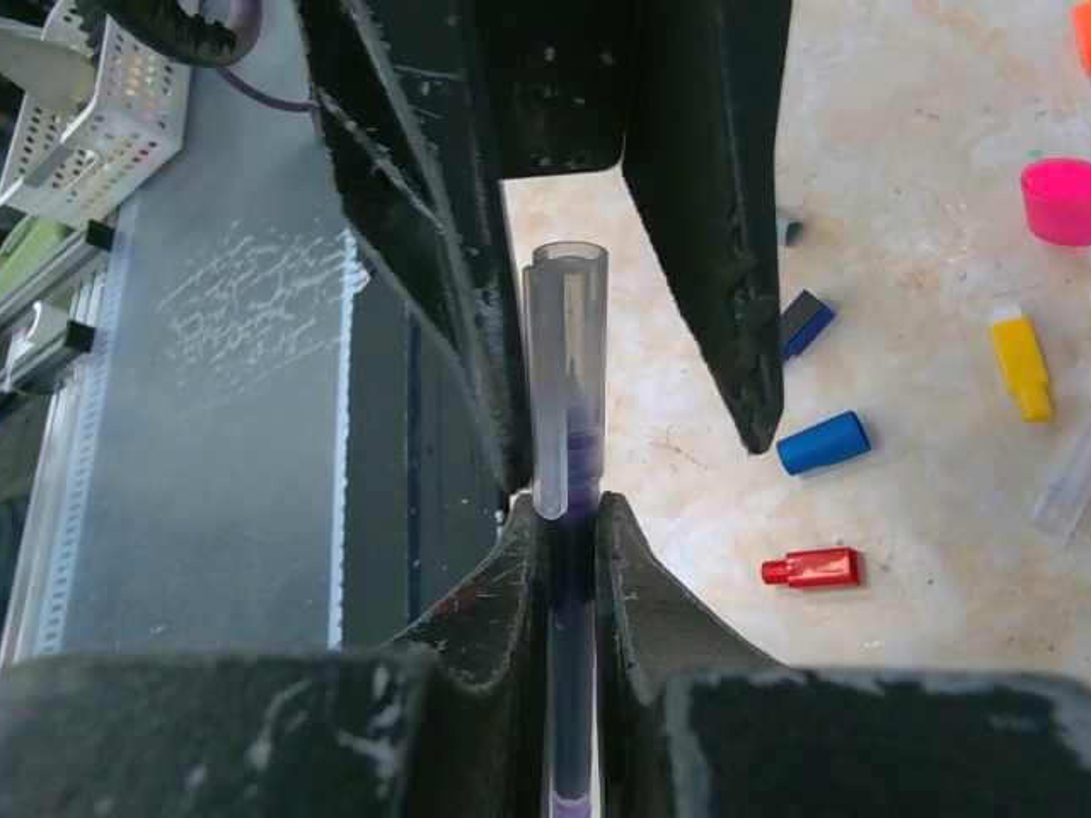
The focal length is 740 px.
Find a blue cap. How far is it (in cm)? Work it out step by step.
Location: (831, 442)
Endpoints: (781, 462), (863, 429)
Span in the image = √((863 − 781)² + (462 − 429)²) = 88 px
Physical span ≈ 3.2 cm
Distance from the camera = focal length × physical span ÷ span in the image = 740 × 3.2 ÷ 88 = 26.9 cm
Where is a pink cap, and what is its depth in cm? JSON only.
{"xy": [1062, 183], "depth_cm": 23.3}
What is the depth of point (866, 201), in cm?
30.4
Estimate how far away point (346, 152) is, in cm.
13.6
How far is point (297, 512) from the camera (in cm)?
45.9
